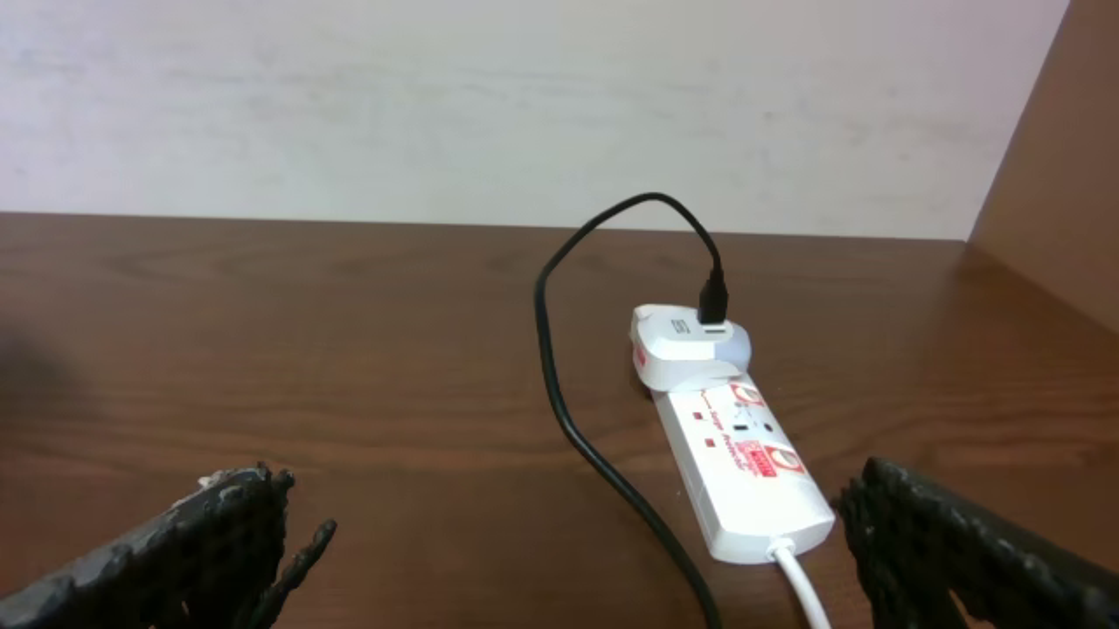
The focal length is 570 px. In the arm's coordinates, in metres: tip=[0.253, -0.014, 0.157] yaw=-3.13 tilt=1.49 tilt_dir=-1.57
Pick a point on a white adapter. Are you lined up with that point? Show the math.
White adapter: at (677, 339)
Spot straight below the gripper: below the picture
Offset right in the picture ~ 0.079 m
Offset up in the picture ~ 0.227 m
Picture right, in the arm's axes = (cos(yaw), sin(yaw)) = (cos(-3.13), sin(-3.13)) = (-1.000, -0.012)
Picture up, in the arm's axes = (-sin(yaw), cos(yaw)) = (0.012, -1.000)
Move = offset right * picture right + offset up * picture up = 0.079 * (-1.000, -0.012) + 0.227 * (0.012, -1.000) = (-0.076, -0.228) m
New position = tip + move = (0.253, -0.014) + (-0.076, -0.228) = (0.177, -0.242) m
Distance to move = sqrt((-0.076)**2 + (-0.228)**2) = 0.240 m
Lined up (within 0.02 m)? 0.240 >= 0.02, so no
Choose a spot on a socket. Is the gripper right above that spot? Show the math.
Socket: at (740, 451)
Spot straight below the gripper: below the picture
Offset right in the picture ~ 0.107 m
Offset up in the picture ~ 0.167 m
Picture right, in the arm's axes = (cos(yaw), sin(yaw)) = (cos(-3.13), sin(-3.13)) = (-1.000, -0.012)
Picture up, in the arm's axes = (-sin(yaw), cos(yaw)) = (0.012, -1.000)
Move = offset right * picture right + offset up * picture up = 0.107 * (-1.000, -0.012) + 0.167 * (0.012, -1.000) = (-0.105, -0.168) m
New position = tip + move = (0.253, -0.014) + (-0.105, -0.168) = (0.148, -0.182) m
Distance to move = sqrt((-0.105)**2 + (-0.168)**2) = 0.198 m
Lined up (within 0.02 m)? 0.198 >= 0.02, so no
